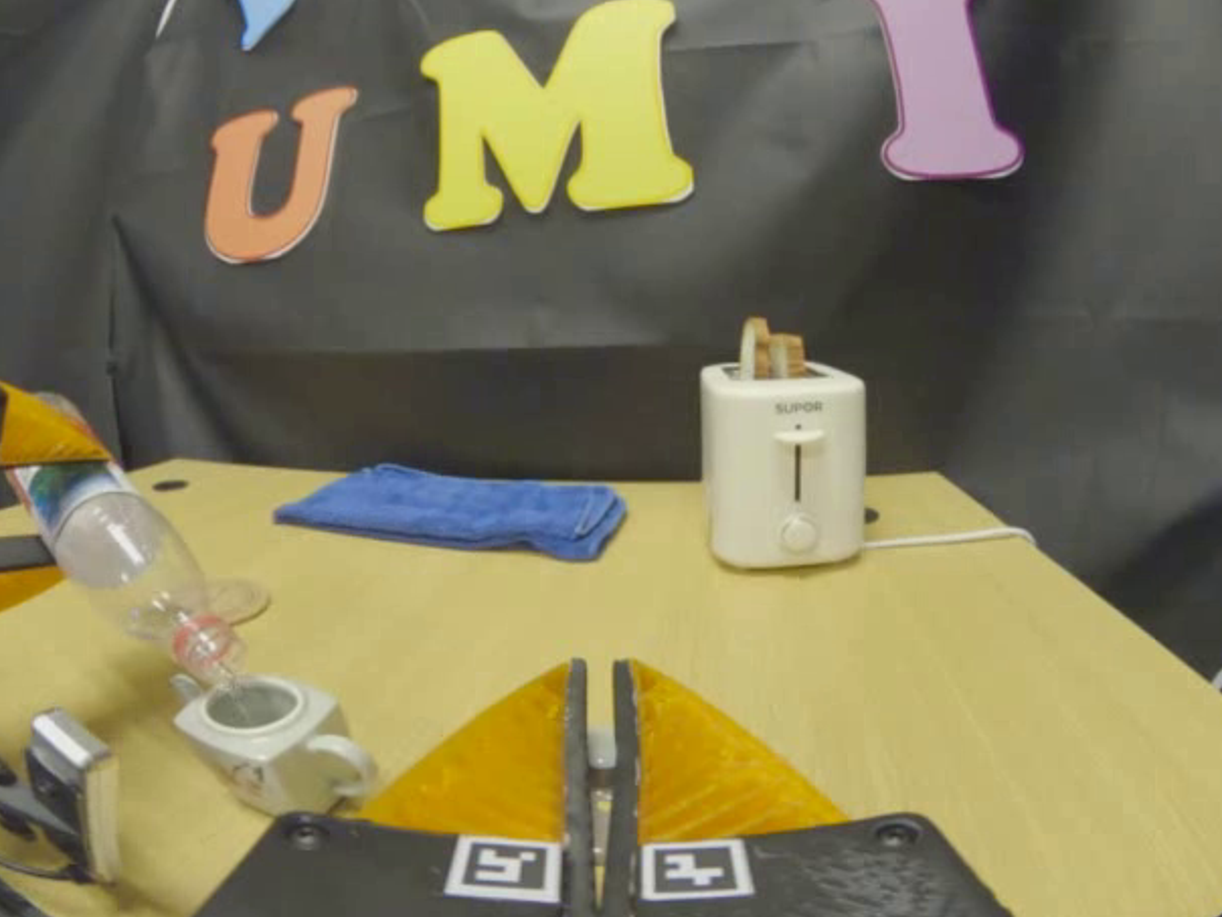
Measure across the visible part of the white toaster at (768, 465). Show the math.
Real size ≈ 12.7 cm
Edges: (703, 465), (864, 465)
Apparent size = 864 − 703 = 161 px
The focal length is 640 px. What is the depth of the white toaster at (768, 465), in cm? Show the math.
Distance from the camera = focal length × real size / apparent size = 640 × 12.7 / 161 = 50.5 cm
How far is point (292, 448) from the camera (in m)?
0.898
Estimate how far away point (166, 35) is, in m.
0.983
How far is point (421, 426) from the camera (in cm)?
82.3
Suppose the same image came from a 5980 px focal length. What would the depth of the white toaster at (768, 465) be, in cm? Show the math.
Distance from the camera = focal length × real size / apparent size = 5980 × 12.7 / 161 = 471.7 cm
